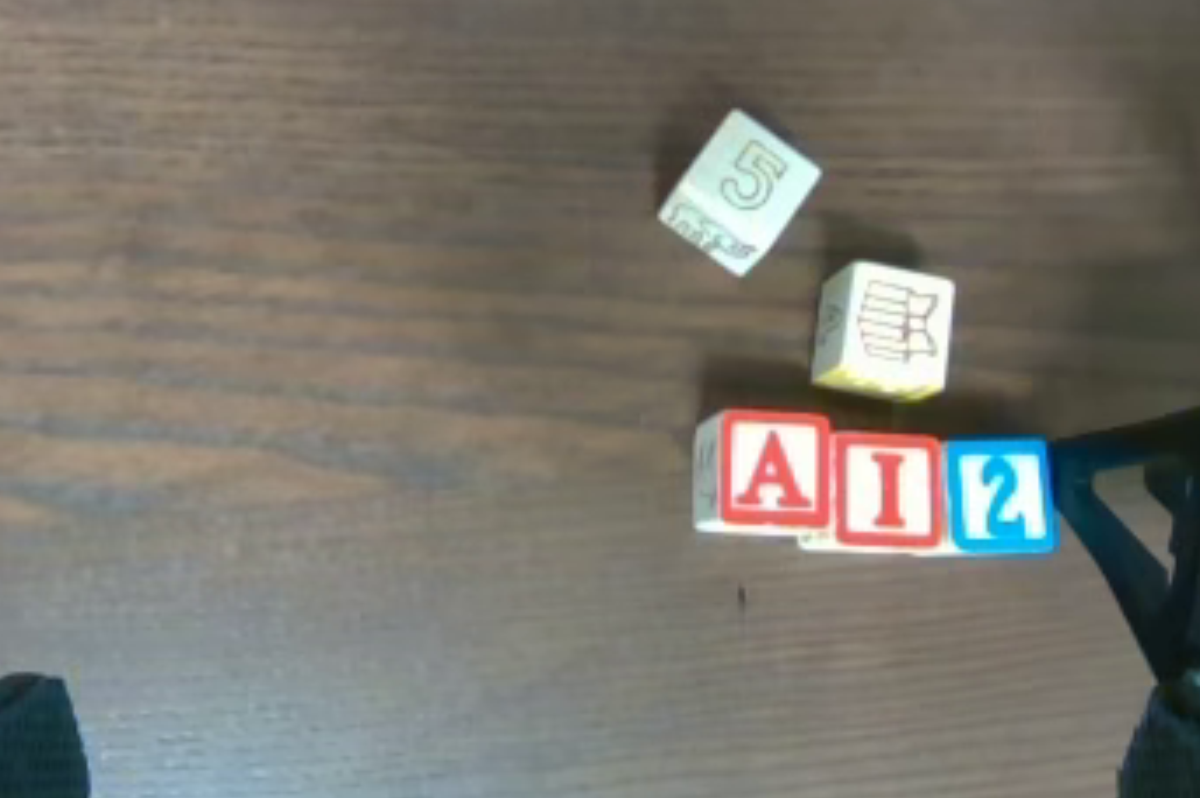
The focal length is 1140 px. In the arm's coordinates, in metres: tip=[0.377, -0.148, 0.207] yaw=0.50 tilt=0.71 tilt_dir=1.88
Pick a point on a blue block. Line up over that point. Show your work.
Blue block: at (998, 463)
Going straight down, the gripper lands at: (454, 653)
Offset right in the picture ~ 0.141 m
Offset up in the picture ~ 0.051 m
Picture right, in the arm's axes = (cos(yaw), sin(yaw)) = (cos(0.50), sin(0.50)) = (0.878, 0.479)
Picture up, in the arm's axes = (-sin(yaw), cos(yaw)) = (-0.479, 0.878)
Move = offset right * picture right + offset up * picture up = 0.141 * (0.878, 0.479) + 0.051 * (-0.479, 0.878) = (0.099, 0.112) m
Target = tip + move = (0.377, -0.148) + (0.099, 0.112) = (0.476, -0.036) m
Length of the move = sqrt(0.099**2 + 0.112**2) = 0.149 m
Lined up to begin with (within 0.02 m)? 0.149 >= 0.02, so no
